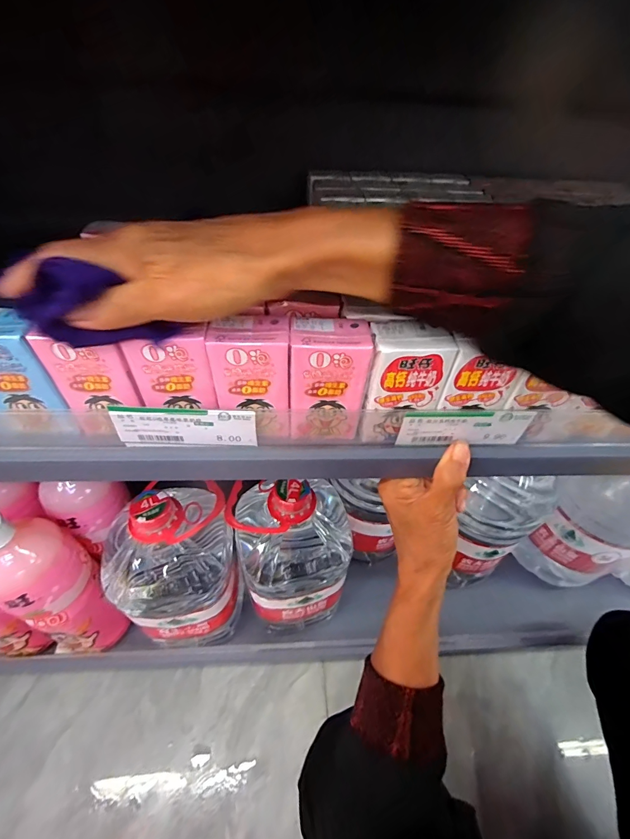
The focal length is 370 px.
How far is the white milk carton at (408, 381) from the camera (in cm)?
25.6
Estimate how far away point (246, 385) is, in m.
0.238
